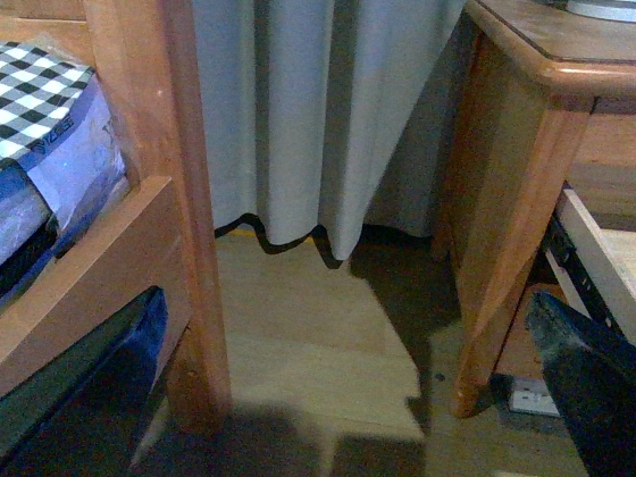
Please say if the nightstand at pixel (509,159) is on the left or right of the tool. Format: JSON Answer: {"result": "right"}
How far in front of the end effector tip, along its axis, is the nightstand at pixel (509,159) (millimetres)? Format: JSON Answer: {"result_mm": 345}
